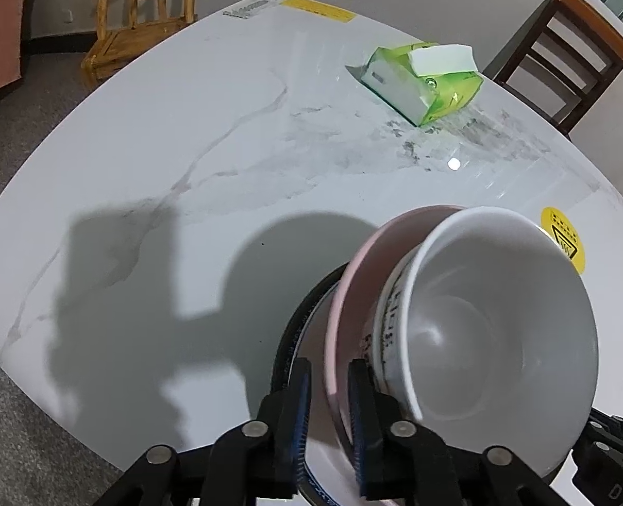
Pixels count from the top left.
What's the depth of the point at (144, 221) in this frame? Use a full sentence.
The point at (144, 221) sits 0.224 m from the camera.
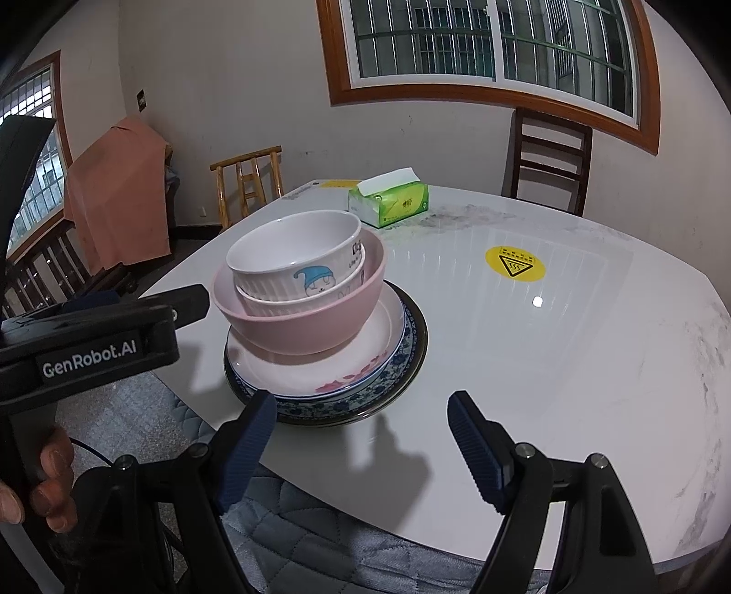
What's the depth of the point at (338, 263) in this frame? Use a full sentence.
The point at (338, 263) sits 0.193 m from the camera.
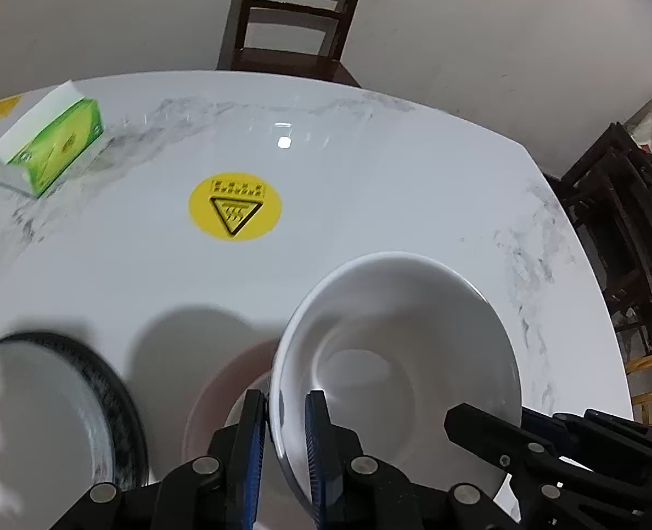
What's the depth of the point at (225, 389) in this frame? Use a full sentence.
The point at (225, 389) sits 0.174 m from the camera.
